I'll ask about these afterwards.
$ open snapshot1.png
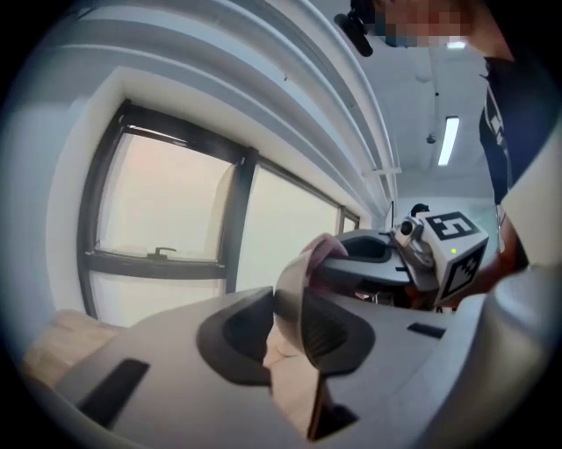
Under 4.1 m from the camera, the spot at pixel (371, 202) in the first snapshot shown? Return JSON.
{"estimate": true}
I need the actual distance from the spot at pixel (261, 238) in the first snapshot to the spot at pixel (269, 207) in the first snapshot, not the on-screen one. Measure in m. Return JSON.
{"estimate_m": 0.266}
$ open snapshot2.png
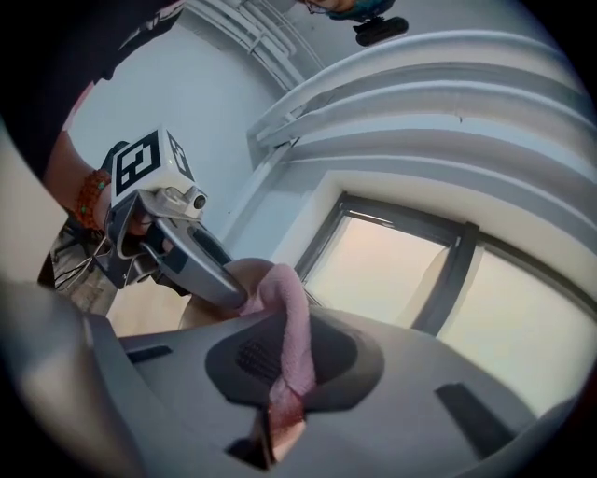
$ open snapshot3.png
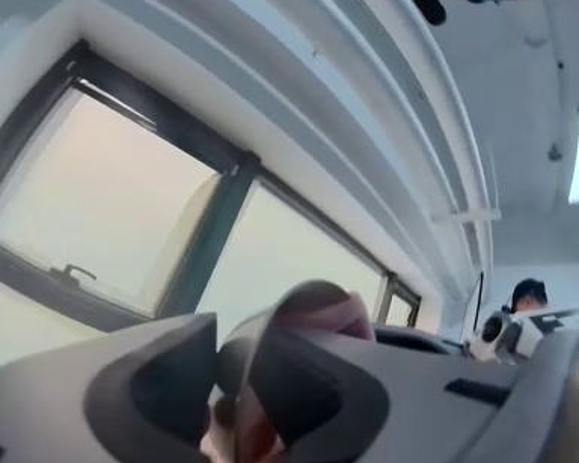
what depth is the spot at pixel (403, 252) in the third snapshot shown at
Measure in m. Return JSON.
{"estimate_m": 1.540}
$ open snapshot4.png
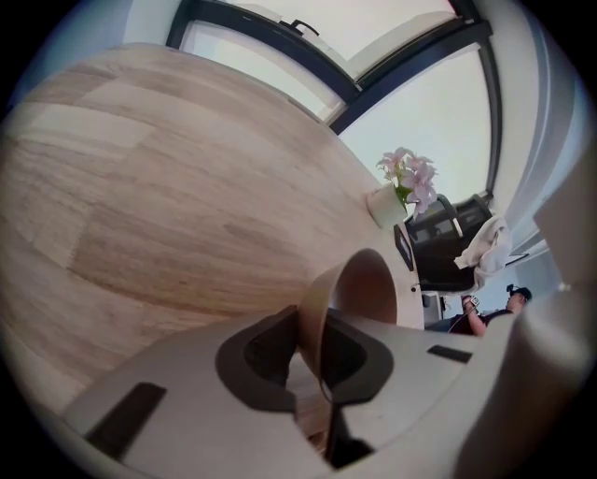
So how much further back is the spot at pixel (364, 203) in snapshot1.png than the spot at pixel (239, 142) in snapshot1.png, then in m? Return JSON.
{"estimate_m": 1.209}
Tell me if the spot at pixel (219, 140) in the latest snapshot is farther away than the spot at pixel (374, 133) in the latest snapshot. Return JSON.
{"estimate": false}
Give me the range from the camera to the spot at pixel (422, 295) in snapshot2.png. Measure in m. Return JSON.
{"estimate_m": 0.567}
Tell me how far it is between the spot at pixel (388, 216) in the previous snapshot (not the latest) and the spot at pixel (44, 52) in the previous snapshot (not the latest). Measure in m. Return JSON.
{"estimate_m": 1.772}
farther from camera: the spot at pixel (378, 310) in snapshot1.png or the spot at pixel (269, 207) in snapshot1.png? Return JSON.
{"estimate": "spot at pixel (269, 207) in snapshot1.png"}
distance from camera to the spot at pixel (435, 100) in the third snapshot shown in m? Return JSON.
{"estimate_m": 0.691}
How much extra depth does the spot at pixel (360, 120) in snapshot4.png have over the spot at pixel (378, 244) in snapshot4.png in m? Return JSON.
{"estimate_m": 0.267}
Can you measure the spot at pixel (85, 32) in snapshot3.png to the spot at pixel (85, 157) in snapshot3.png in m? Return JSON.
{"estimate_m": 0.495}
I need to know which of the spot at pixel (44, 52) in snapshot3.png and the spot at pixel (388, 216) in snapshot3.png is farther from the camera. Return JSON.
{"estimate": "spot at pixel (388, 216) in snapshot3.png"}
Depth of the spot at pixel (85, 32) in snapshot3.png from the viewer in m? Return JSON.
{"estimate_m": 0.423}
